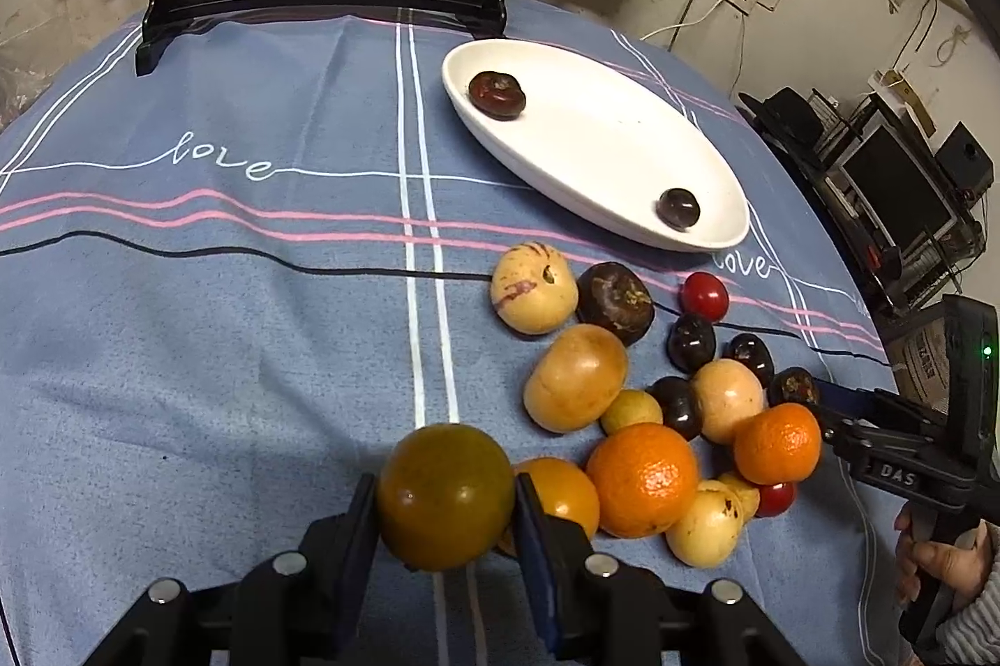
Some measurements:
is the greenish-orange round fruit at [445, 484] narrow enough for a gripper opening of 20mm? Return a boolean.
false
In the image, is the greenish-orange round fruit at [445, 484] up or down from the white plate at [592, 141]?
down
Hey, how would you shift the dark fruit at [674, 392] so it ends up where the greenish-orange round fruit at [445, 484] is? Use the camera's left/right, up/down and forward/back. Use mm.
104mm to the left, 18mm down, 73mm back
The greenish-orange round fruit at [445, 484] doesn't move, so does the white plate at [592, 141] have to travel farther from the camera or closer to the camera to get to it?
closer
